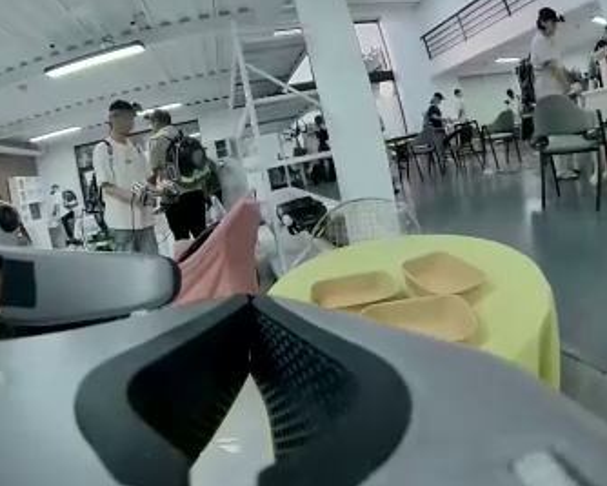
Q1. What's the z-distance of the surface at (407, 263) from the camera? Report lengths in metres. A rough figure will do.
A1. 0.6

Q2. What's the z-distance of the surface at (31, 79) from the camera? Report lengths in metres. A rough figure will do.
A2. 1.9

Q3. What's the z-distance of the surface at (102, 50) from the camera? Report lengths in metres. A rough figure will do.
A3. 1.8

Q4. What's the z-distance of the surface at (157, 70) from the camera? Report lengths in metres. A rough figure will do.
A4. 3.2

Q5. What's the z-distance of the surface at (79, 42) from the camera? Report lengths in metres. A rough figure will do.
A5. 1.9

Q6. What's the z-distance of the surface at (371, 108) from the camera? Report lengths in metres. A rough figure will do.
A6. 1.4

Q7. What is the Euclidean distance between the surface at (31, 79) and the surface at (371, 108)? Report lengths in metres. A rough figure will do.
A7. 3.9

Q8. Range to the surface at (0, 148)? Report lengths in metres. A rough figure will do.
A8. 3.2

